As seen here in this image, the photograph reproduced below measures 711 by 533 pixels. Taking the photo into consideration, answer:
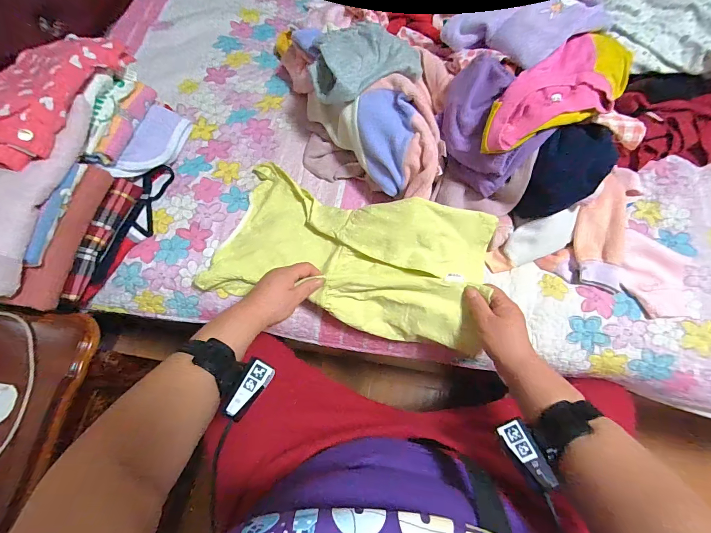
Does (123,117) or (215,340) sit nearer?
(215,340)

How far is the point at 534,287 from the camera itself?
1.800 ft

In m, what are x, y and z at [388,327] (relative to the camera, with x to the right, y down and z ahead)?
(0.052, 0.095, 0.536)

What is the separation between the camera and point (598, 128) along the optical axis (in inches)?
18.16

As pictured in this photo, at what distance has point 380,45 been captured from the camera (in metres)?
0.572

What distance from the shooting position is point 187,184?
2.107 feet

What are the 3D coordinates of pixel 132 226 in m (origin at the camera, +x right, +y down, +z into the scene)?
(-0.380, -0.069, 0.580)

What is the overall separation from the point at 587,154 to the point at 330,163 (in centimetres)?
40.2

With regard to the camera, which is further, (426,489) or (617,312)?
(617,312)

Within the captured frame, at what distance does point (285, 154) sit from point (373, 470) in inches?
21.77

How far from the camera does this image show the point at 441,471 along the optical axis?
360mm

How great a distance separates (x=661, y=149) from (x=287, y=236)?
2.207ft

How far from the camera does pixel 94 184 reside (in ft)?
1.752

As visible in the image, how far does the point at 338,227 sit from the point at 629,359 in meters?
0.491

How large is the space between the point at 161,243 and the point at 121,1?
0.747m

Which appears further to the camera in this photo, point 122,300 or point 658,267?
point 122,300

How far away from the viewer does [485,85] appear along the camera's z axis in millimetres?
503

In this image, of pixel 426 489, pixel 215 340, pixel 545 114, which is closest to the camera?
pixel 426 489

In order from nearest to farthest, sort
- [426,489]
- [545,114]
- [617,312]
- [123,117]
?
1. [426,489]
2. [545,114]
3. [617,312]
4. [123,117]

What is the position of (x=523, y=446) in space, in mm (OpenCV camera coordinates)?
(176, 189, 358)

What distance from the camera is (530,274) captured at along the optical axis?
0.554 metres

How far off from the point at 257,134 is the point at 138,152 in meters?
0.212

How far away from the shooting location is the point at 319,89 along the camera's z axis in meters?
0.575
